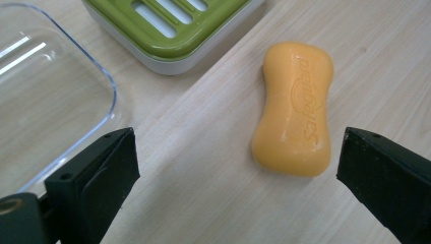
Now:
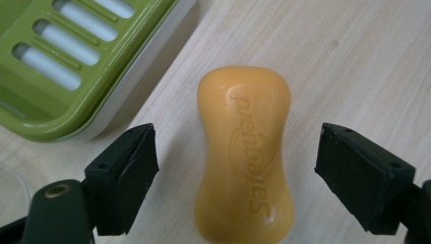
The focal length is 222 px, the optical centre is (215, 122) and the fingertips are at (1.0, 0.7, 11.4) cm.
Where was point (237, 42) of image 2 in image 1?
[291, 34]
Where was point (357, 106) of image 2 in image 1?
[378, 97]
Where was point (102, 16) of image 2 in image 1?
out of view
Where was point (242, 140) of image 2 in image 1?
[301, 87]
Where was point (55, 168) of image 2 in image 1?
[140, 94]
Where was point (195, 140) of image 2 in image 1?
[252, 97]
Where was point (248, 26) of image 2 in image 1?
[300, 25]
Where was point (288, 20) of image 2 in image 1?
[329, 27]
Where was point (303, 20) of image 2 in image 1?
[341, 29]
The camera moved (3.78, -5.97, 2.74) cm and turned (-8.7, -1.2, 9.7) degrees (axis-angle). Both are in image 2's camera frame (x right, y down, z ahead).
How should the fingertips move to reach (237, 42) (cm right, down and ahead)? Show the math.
Same point in image 1: (291, 34)
Lens distortion: small
With the camera's turn undone = (291, 34) rotated by (8.7, 1.2, -9.7) degrees = (282, -22)
Parallax in y = -22 - 42 = -64 px
Pixels from centre = -22 - 122 = -144 px
Depth = (focal length × move down - pixels from centre × move ahead) / parallax = (222 × (-5.97) - (-144) × 2.74) / (-64) = (-1325.34 - (-394.56)) / (-64) = -930.78 / (-64) = 14.5 cm
Right of the camera = (x - centre x) × depth / focal length = (237 - 215) × 14.5 / 222 = 1.4 cm
Down from the camera = (y - centre y) × depth / focal length = (42 - 122) × 14.5 / 222 = -5.2 cm
From the fingertips = (right, down, depth) - fingertips = (1.4, -5.2, 14.5) - (1.0, 0.7, 11.4) = (0.4, -5.9, 3.1) cm
If I closed now, would that point be between the fingertips? no
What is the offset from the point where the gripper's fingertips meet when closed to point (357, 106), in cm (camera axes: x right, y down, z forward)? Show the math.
Same point in image 1: (378, 97)
Lens distortion: small
With the camera's turn undone = (378, 97) rotated by (8.7, 1.2, -9.7) degrees = (382, 32)
Parallax in y = 32 - 106 = -74 px
Pixels from centre = 32 - 122 = -90 px
Depth = (focal length × move down - pixels from centre × move ahead) / parallax = (222 × (-5.97) - (-90) × 2.74) / (-74) = (-1325.34 - (-246.6)) / (-74) = -1078.74 / (-74) = 14.6 cm
Right of the camera = (x - centre x) × depth / focal length = (357 - 215) × 14.6 / 222 = 9.3 cm
Down from the camera = (y - centre y) × depth / focal length = (106 - 122) × 14.6 / 222 = -1.1 cm
From the fingertips = (right, down, depth) - fingertips = (9.3, -1.1, 14.6) - (1.0, 0.7, 11.4) = (8.3, -1.8, 3.2) cm
If I closed now, would that point be between the fingertips? no
